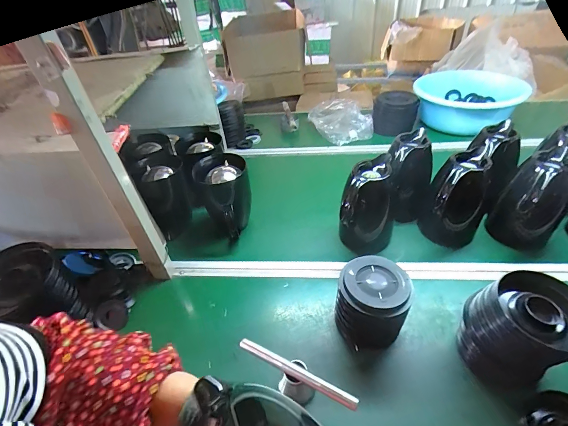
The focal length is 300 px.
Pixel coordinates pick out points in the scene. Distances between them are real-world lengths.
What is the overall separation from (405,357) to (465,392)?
9.9 cm

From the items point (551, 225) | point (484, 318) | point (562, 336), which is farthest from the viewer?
point (551, 225)

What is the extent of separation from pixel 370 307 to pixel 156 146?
0.72 metres

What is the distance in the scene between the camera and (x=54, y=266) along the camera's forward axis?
0.53 metres

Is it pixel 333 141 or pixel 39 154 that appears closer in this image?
pixel 39 154

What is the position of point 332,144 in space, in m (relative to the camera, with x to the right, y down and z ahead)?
(0.180, -0.257, 1.131)

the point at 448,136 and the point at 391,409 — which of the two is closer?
the point at 391,409

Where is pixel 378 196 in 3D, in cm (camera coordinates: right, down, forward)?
(21.8, -3.7, 70.0)

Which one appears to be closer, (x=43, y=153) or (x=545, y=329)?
(x=545, y=329)

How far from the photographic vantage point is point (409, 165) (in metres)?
0.74

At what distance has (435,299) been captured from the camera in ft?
2.04

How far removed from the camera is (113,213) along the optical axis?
600 millimetres

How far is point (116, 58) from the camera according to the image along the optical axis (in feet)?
2.88

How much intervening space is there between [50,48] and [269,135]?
0.86 m

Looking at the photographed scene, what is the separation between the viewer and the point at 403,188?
77.3 cm

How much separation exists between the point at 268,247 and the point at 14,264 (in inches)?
19.19

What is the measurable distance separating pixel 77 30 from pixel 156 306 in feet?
4.21

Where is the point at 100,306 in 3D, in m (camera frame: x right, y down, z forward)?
(-0.371, 0.189, 0.611)

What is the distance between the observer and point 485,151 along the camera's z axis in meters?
0.67

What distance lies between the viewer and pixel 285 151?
1.12m

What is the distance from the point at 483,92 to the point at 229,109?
1.03 m

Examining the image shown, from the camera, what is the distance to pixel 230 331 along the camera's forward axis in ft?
1.97

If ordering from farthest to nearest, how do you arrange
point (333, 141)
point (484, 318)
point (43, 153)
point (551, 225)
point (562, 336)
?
point (333, 141), point (551, 225), point (43, 153), point (484, 318), point (562, 336)
